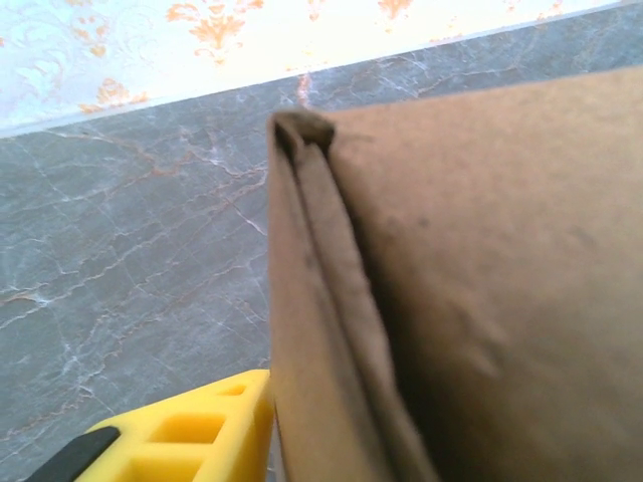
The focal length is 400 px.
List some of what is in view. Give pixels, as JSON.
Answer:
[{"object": "paper box", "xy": [482, 282]}]

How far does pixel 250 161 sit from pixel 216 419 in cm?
17.7

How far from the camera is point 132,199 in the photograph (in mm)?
203

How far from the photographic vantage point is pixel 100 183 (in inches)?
8.09

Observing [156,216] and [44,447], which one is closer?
[44,447]

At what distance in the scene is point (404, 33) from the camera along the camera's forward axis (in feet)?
1.059

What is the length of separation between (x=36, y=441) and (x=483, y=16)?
43.2 centimetres

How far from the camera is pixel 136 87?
0.249 meters

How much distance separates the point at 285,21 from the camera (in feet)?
0.877

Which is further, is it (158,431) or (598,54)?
(598,54)

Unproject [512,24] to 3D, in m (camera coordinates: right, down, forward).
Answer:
(0.184, -0.203, 0.366)

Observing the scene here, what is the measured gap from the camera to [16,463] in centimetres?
14.1

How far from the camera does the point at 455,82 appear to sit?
29.6 centimetres

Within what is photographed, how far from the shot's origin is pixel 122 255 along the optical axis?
0.612ft

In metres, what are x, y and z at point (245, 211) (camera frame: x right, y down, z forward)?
(-0.038, -0.016, 0.209)

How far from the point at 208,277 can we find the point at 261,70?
0.539 feet

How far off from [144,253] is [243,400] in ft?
0.448

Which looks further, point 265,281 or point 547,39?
point 547,39
